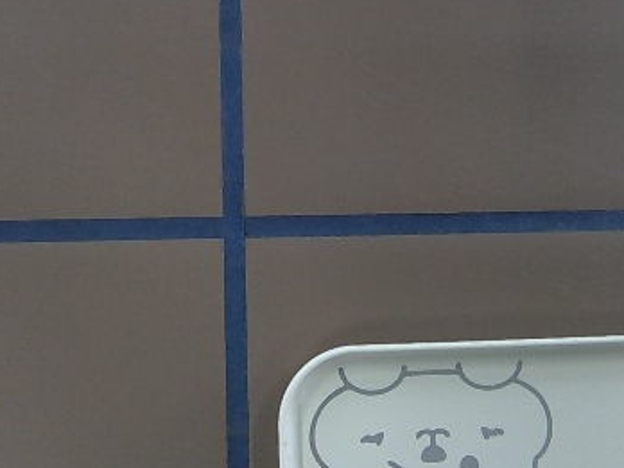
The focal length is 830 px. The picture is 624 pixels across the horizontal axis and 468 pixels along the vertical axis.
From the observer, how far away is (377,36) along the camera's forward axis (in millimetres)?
384

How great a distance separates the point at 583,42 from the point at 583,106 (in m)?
0.03

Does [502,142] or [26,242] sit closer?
[26,242]

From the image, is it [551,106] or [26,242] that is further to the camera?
[551,106]

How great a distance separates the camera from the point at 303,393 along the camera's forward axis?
37.9 centimetres

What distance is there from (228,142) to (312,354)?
4.09 inches

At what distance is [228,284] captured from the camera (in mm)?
378

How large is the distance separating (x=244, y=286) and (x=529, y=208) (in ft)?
0.45

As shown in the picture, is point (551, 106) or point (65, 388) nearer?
point (65, 388)

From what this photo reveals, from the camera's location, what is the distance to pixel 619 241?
398 millimetres

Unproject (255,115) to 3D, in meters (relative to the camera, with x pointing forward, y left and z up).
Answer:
(0.378, 0.026, 0.054)

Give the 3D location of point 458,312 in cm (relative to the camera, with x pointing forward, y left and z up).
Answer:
(39.0, -6.8, -3.7)

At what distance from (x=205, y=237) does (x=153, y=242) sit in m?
0.02

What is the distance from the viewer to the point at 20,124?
0.37 metres

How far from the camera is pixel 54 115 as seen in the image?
1.208ft

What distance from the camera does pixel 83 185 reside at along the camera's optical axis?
0.37 metres

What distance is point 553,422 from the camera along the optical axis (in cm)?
39.3

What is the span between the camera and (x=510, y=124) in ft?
1.29

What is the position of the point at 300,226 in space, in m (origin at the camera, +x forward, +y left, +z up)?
(0.381, 0.005, 0.003)

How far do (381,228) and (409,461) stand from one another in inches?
4.25

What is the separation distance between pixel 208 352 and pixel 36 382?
77 millimetres
